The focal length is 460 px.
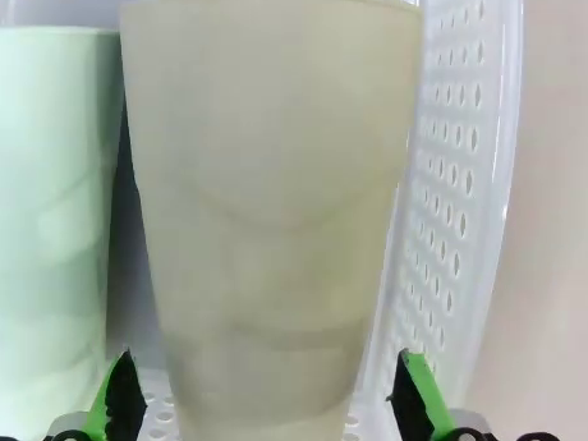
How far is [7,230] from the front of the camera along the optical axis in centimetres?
12.3

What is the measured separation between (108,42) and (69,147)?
35mm

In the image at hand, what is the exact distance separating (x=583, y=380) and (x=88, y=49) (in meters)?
0.268

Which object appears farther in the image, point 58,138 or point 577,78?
point 577,78

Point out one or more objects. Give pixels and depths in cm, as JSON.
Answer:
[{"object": "green cup", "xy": [12, 196], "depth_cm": 11.9}, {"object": "tan cup", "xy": [274, 223], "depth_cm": 10.8}]

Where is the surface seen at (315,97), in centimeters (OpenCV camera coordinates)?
(0.5, -2.6, 9.7)

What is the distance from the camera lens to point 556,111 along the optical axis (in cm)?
18.0

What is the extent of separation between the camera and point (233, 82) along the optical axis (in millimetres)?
94

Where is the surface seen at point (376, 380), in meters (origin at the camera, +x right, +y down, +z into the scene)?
(0.039, 0.073, 0.204)

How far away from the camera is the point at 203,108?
0.098 metres

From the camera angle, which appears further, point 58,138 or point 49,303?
point 49,303

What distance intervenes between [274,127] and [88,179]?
77mm

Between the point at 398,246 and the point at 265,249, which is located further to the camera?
the point at 398,246

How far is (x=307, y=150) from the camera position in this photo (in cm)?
10.2

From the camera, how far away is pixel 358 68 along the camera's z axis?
9.7 cm

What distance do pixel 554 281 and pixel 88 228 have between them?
0.660 feet

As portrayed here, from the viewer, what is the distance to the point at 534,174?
0.609 feet

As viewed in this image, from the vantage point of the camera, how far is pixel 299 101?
96 millimetres
